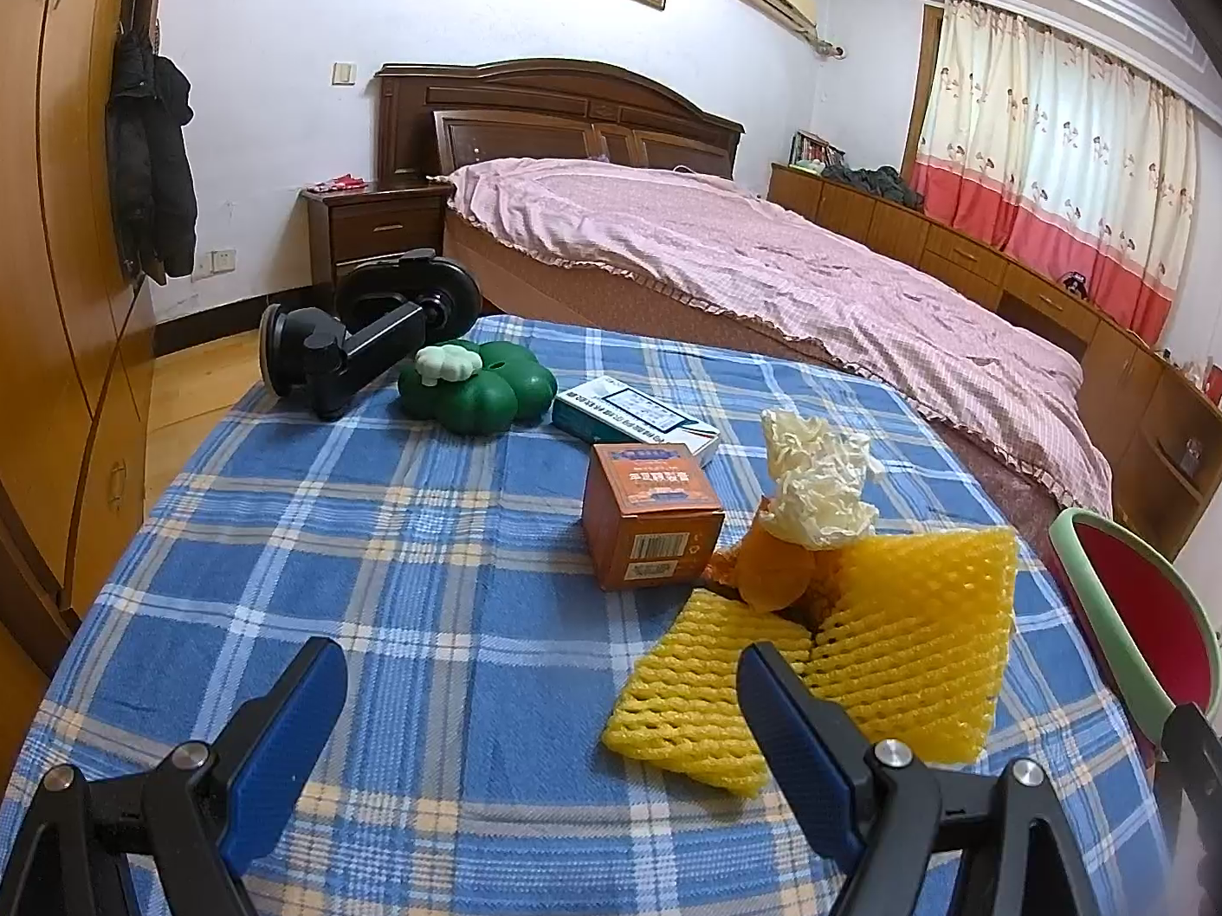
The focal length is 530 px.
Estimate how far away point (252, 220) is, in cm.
150.0
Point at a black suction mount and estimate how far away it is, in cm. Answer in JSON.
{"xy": [358, 336], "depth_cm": 30.2}
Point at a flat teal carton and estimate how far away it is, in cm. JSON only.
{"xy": [634, 419], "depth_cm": 29.4}
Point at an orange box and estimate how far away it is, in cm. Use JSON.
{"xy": [651, 509], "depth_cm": 19.6}
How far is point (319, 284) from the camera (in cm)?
169.1
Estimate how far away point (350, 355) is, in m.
0.289
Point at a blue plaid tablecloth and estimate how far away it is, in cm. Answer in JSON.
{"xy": [413, 582], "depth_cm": 21.4}
